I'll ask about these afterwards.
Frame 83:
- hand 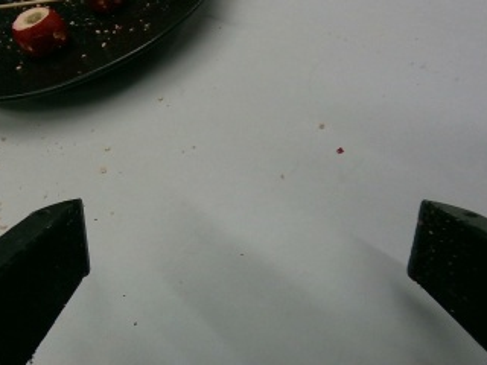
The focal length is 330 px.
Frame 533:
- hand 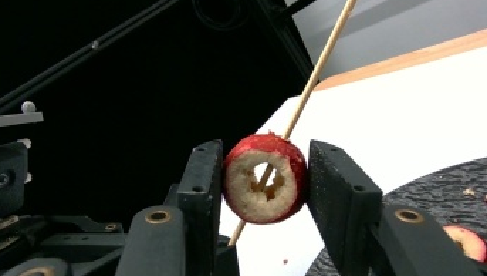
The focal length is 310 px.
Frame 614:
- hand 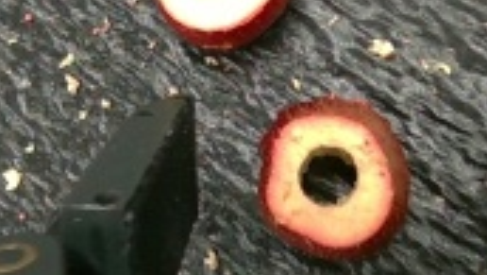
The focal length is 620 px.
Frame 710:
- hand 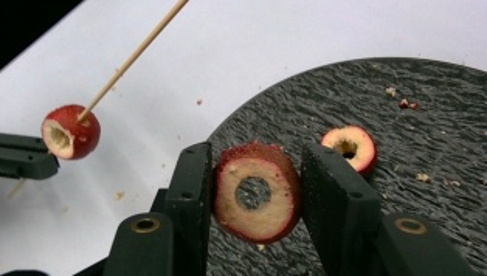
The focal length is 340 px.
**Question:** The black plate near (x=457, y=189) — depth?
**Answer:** ~162 mm

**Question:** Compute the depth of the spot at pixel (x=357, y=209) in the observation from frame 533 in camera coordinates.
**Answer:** ~70 mm

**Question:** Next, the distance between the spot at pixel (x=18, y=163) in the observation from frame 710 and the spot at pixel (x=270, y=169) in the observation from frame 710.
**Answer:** ~179 mm

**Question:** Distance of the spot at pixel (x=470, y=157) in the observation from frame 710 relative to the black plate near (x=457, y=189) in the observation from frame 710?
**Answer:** ~17 mm

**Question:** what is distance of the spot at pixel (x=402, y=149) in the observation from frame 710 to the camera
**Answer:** ~179 mm

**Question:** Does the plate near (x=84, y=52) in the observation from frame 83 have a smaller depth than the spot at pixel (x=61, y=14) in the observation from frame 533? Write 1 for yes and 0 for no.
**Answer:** 1

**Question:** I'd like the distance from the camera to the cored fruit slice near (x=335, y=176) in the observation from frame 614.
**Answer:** ~125 mm

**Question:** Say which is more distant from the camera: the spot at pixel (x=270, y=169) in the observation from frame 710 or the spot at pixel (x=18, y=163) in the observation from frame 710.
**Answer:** the spot at pixel (x=18, y=163) in the observation from frame 710

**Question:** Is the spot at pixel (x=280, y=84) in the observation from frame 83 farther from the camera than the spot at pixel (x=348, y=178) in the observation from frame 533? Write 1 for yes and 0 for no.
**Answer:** 1

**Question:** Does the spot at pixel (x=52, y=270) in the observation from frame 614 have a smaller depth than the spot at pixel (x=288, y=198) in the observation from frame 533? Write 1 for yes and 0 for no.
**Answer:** 1

